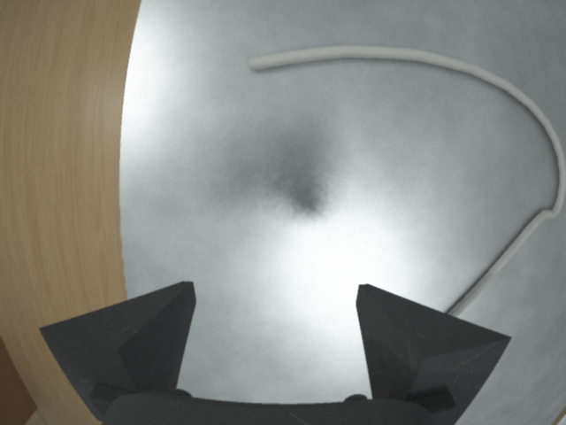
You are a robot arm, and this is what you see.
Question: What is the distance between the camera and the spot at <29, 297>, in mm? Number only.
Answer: 1102

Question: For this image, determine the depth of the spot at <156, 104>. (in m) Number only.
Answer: 0.131

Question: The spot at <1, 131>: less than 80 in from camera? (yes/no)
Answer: Yes.

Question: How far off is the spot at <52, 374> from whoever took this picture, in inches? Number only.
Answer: 49.3

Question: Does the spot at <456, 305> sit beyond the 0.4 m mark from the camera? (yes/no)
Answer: No.

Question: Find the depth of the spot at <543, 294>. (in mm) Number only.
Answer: 170

